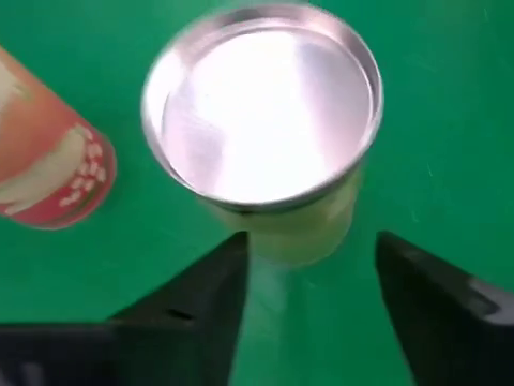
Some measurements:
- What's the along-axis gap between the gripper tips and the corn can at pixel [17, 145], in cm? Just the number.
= 4.3
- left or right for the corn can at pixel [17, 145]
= left
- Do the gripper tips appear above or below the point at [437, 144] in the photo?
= below
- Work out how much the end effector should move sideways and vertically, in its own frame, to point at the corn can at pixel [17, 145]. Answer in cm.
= left: 12.1, up: 2.4
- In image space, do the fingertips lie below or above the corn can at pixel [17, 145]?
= below
